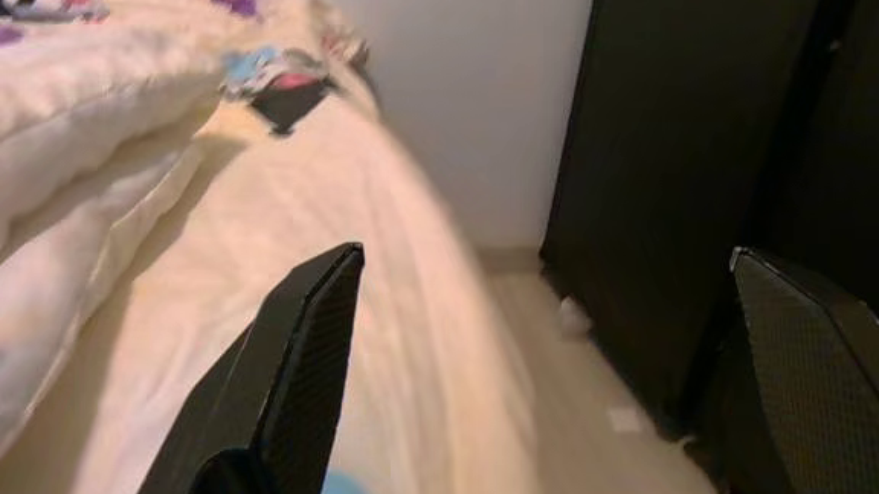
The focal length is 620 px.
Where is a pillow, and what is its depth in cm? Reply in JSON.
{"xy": [66, 255], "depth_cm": 23.0}
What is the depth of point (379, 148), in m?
0.446
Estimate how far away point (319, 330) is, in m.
0.085
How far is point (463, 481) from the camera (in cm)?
24.9
